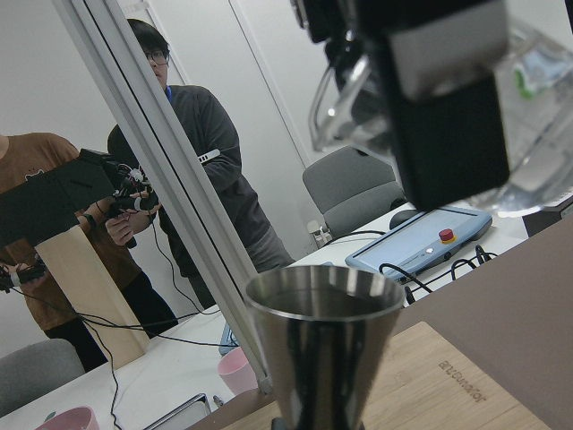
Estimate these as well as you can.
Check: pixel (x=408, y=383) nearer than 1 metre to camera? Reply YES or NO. YES
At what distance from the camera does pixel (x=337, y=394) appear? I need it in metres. approximately 0.224 metres
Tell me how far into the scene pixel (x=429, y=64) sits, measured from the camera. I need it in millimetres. approximately 89 millimetres
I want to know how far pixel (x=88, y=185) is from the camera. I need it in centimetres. approximately 105.1 centimetres
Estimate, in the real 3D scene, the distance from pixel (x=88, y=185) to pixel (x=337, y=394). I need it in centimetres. approximately 99.7 centimetres
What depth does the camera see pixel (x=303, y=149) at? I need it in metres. approximately 2.494 metres
